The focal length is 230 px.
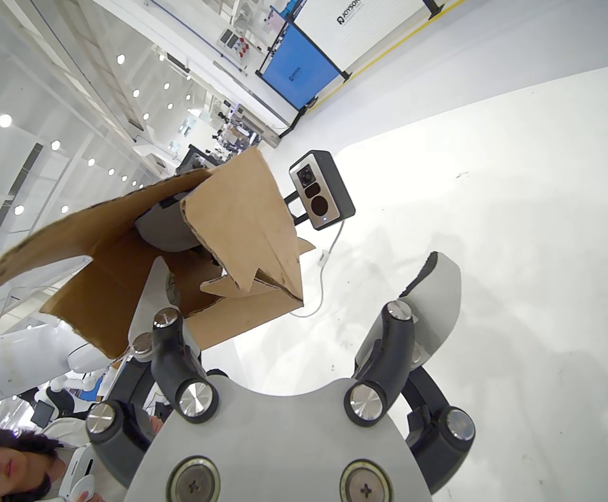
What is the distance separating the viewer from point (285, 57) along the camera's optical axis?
322.2 cm

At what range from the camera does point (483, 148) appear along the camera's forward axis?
10.76 inches

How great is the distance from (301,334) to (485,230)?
0.308 metres

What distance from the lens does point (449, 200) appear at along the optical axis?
11.12 inches

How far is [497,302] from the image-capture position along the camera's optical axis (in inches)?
7.60

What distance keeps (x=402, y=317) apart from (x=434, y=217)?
271 millimetres

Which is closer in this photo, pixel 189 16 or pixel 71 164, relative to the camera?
pixel 189 16

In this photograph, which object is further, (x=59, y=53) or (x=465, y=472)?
(x=59, y=53)

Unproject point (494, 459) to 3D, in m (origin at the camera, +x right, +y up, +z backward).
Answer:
(0.149, -0.157, -0.143)

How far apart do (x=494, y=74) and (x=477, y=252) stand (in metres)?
1.679

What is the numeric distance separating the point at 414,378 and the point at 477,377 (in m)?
0.162

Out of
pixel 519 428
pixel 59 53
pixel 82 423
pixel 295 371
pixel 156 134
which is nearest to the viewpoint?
pixel 519 428

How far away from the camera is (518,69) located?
104.1 centimetres

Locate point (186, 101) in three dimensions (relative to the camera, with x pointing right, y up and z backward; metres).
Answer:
(-2.269, 3.079, -4.857)

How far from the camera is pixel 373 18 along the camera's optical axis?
2373mm

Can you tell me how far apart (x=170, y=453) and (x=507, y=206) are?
1.045 ft

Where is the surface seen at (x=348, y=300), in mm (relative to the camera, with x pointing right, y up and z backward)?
(86, -87, -349)

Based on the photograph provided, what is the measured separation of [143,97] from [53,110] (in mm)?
1782

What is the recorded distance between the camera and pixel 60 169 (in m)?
3.797

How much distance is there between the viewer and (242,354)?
0.530 metres

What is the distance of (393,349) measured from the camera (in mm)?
66

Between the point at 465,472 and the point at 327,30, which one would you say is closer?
the point at 465,472

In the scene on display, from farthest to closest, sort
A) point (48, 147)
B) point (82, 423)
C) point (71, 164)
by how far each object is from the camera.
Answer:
1. point (71, 164)
2. point (48, 147)
3. point (82, 423)
